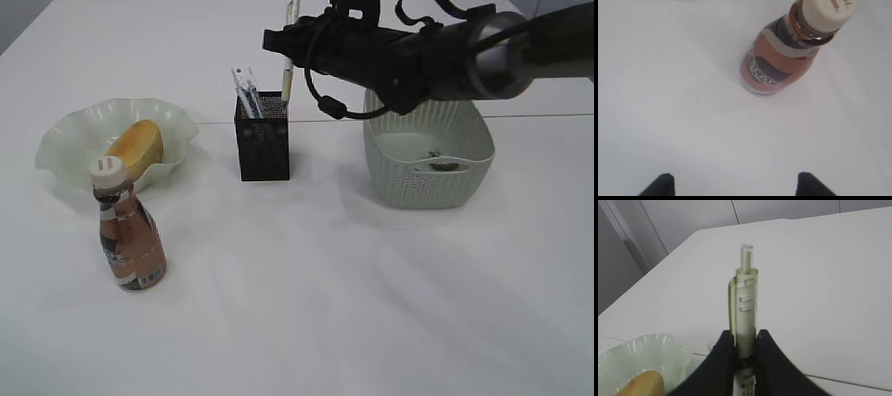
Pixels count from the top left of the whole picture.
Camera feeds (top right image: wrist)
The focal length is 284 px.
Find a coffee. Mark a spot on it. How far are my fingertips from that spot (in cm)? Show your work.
Where the fingertips would meet: pixel (736, 194), depth: about 12.0 cm
Coffee: pixel (789, 54), depth: about 22.3 cm
Forward = object depth - fingertip depth = 22.3 - 12.0 = 10.3 cm
Right of the fingertips: about 4.3 cm
Down from the fingertips: about -8.3 cm
Straight-line distance = sqrt(forward^2 + right^2 + down^2) = sqrt(10.3^2 + 4.3^2 + (-8.3)^2) = 13.9 cm
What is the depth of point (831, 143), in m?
0.334
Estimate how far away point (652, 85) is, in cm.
30.4
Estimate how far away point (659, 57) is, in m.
0.310
